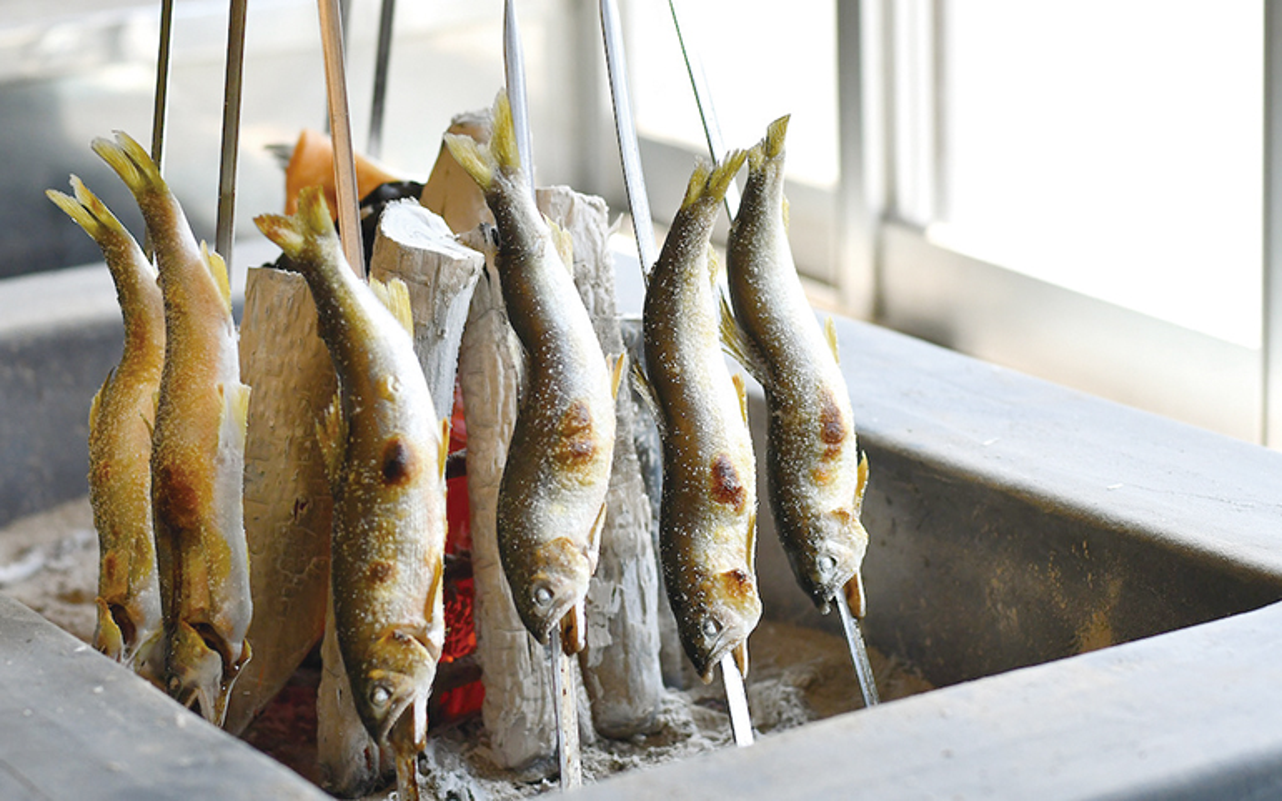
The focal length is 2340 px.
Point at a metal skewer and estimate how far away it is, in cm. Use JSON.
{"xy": [858, 651], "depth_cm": 84.5}
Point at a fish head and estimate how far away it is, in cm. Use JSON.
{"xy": [393, 683], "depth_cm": 75.6}
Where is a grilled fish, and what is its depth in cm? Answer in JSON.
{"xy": [375, 487], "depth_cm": 76.8}
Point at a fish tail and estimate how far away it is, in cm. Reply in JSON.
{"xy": [490, 152], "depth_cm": 80.0}
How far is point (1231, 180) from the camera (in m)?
1.278
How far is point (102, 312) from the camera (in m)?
1.292
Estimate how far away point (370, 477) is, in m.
0.769
